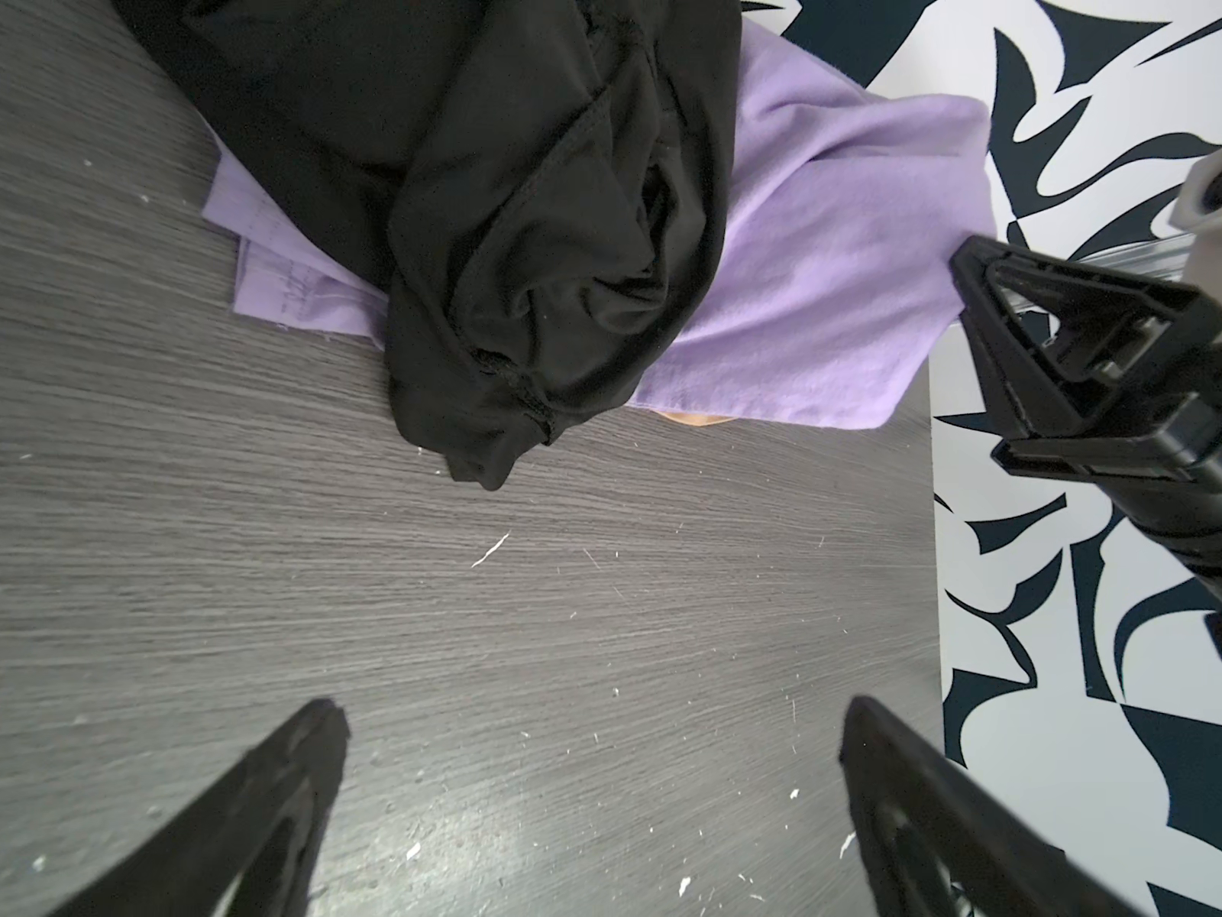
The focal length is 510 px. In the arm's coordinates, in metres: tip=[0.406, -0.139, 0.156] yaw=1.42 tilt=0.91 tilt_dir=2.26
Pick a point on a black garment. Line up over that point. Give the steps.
Black garment: pixel (493, 147)
Going straight down, the gripper lands at: (340, 630)
Error right in the image ~ 0.011 m
Error up in the image ~ 0.149 m
Image right, in the arm's axes = (cos(yaw), sin(yaw)) = (cos(1.42), sin(1.42)) = (0.150, 0.989)
Image up, in the arm's axes = (-sin(yaw), cos(yaw)) = (-0.989, 0.150)
Move = error right * image right + error up * image up = 0.011 * (0.150, 0.989) + 0.149 * (-0.989, 0.150) = (-0.146, 0.033) m
Goal = tip + move = (0.406, -0.139) + (-0.146, 0.033) = (0.260, -0.106) m
Length of the move = sqrt((-0.146)**2 + 0.033**2) = 0.150 m
Lined up already (within 0.02 m)? 0.150 >= 0.02, so no
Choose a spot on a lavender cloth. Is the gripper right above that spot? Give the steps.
Lavender cloth: pixel (860, 189)
Going straight down, the gripper lands at: (340, 630)
Error right in the image ~ 0.159 m
Error up in the image ~ 0.172 m
Image right, in the arm's axes = (cos(yaw), sin(yaw)) = (cos(1.42), sin(1.42)) = (0.150, 0.989)
Image up, in the arm's axes = (-sin(yaw), cos(yaw)) = (-0.989, 0.150)
Move = error right * image right + error up * image up = 0.159 * (0.150, 0.989) + 0.172 * (-0.989, 0.150) = (-0.146, 0.183) m
Goal = tip + move = (0.406, -0.139) + (-0.146, 0.183) = (0.260, 0.044) m
Length of the move = sqrt((-0.146)**2 + 0.183**2) = 0.234 m
Lined up (within 0.02 m)? 0.234 >= 0.02, so no
